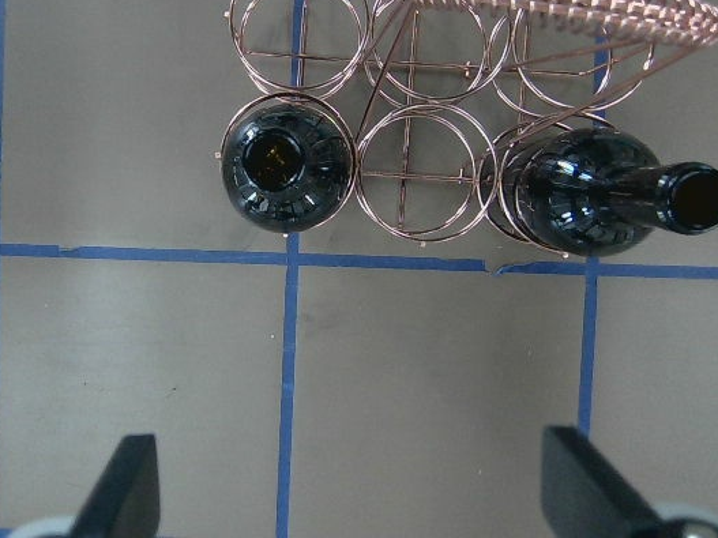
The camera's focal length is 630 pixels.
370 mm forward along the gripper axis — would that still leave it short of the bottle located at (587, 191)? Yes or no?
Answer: No.
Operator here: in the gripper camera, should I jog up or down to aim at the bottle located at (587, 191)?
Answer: It's up.
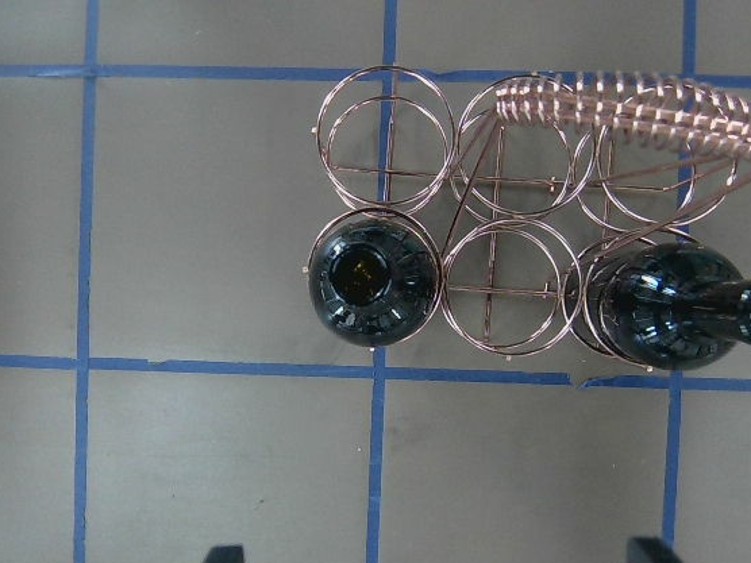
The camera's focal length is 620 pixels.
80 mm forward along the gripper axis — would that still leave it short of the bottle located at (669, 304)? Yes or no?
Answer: Yes.
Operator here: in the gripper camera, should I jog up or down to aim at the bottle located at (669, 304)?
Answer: It's up.
